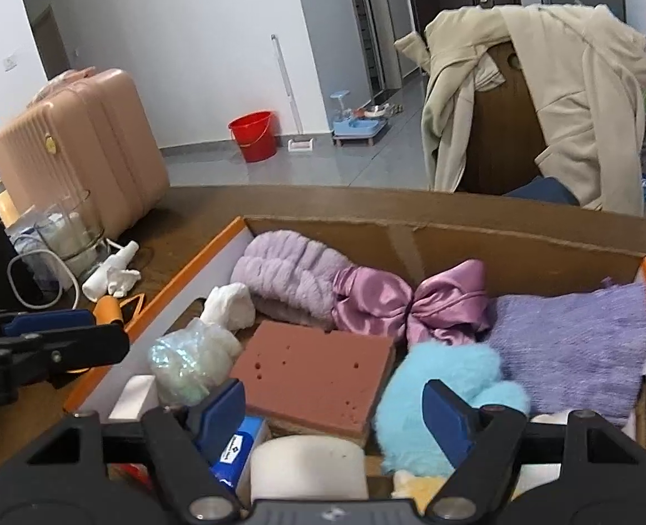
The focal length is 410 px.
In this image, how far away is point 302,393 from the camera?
24.0 centimetres

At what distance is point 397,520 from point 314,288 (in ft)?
0.84

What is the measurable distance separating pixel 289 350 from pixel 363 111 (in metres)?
2.87

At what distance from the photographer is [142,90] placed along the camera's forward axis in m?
3.21

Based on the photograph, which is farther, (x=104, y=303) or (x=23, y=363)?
(x=104, y=303)

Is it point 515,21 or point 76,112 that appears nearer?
point 76,112

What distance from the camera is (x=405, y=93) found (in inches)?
143.19

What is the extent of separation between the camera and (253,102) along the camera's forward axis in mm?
2862

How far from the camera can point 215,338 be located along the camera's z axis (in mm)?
269

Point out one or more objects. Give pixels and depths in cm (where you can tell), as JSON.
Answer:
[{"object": "brown sponge", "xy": [311, 372], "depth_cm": 25.1}, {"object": "lilac towel band", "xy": [283, 271]}, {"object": "round white sponge", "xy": [309, 466]}, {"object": "satin bow", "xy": [406, 305], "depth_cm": 27.6}, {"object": "purple cloth", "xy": [573, 338], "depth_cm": 20.6}]

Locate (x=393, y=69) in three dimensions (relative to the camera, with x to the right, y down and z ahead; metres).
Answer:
(0.666, -1.889, 3.677)

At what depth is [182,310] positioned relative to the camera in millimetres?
304

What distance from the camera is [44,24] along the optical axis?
3116mm

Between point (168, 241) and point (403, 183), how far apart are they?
70.71 inches

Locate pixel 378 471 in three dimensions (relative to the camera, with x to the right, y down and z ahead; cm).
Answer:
(3.1, 11.9, 21.3)

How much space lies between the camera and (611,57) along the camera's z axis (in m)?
0.61

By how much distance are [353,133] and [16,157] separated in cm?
237.5

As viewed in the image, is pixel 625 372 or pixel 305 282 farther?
pixel 305 282
